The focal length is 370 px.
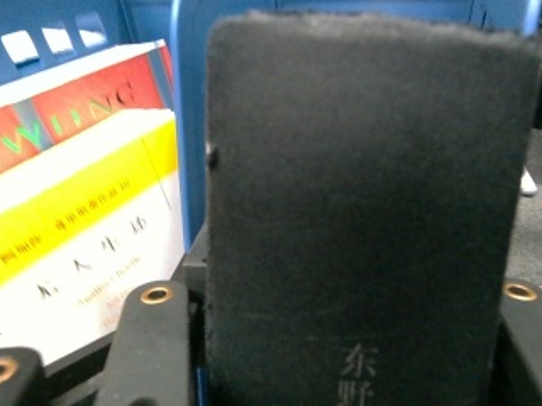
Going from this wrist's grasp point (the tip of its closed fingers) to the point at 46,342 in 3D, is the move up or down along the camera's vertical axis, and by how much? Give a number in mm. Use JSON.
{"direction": "down", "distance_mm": 37}

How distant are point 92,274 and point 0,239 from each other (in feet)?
0.11

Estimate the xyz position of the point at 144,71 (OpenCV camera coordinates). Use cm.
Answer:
(-5.5, -5.8, 16.3)

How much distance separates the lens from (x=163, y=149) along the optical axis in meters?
0.14

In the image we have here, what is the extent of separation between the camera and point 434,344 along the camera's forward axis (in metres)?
0.06

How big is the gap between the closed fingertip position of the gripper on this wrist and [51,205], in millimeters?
81

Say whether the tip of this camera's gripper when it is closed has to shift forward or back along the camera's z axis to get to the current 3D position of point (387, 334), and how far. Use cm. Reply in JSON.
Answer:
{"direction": "back", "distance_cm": 5.4}

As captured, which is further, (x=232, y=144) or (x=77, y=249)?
(x=77, y=249)

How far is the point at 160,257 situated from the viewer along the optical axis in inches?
6.04

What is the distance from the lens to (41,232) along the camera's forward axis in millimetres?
114

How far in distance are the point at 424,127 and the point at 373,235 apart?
0.056 feet

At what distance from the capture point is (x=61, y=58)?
0.16m

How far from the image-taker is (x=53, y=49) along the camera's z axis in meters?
0.16

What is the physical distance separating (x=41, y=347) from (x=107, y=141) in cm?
7.2

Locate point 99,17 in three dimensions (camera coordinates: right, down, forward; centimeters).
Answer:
(-8.1, -8.7, 17.5)

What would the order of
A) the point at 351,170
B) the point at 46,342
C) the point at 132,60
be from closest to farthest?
the point at 351,170
the point at 46,342
the point at 132,60

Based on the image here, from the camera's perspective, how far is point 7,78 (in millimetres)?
137

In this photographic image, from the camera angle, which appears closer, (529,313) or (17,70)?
(529,313)

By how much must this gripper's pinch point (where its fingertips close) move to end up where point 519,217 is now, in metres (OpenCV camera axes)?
(0.948, 0.047, 1.265)

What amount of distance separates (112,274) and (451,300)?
0.390 feet

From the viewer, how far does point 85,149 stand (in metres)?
0.13

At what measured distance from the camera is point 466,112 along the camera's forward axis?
5.1 cm

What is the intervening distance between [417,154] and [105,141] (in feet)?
0.38

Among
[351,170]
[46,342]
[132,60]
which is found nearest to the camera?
[351,170]

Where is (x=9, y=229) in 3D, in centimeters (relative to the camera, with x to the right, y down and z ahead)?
(-7.4, 0.7, 10.6)

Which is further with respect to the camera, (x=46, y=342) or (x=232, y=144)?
(x=46, y=342)
